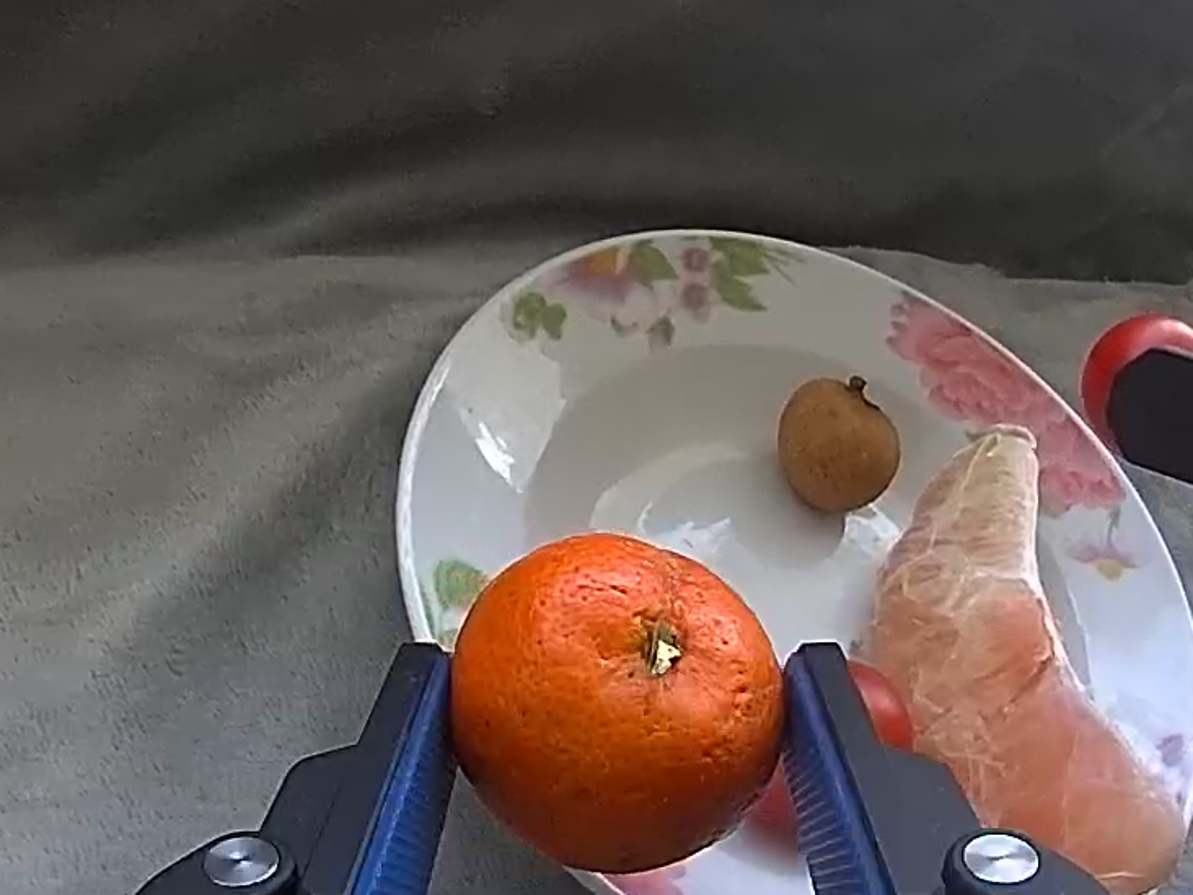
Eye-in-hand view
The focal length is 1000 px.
Q: If a gradient fades the image to black at its top edge, which of the brown longan or the orange at [618, 703] would be dimmed more?
A: the brown longan
Q: Tracing a straight line with your finger from the orange at [618, 703] toward the brown longan, do you move right or left?
A: right
Q: Which way would a fan aimed from the orange at [618, 703] at the brown longan push the air, left or right as seen by the camera?
A: right
Q: Suppose one were moved onto the camera's line of sight to the other, both keeping their distances. Which of the orange at [618, 703] or the brown longan would be blocked?
A: the brown longan
Q: Suppose a sound pulse were emitted from the camera. Which would it hit later, the brown longan or the orange at [618, 703]?
A: the brown longan
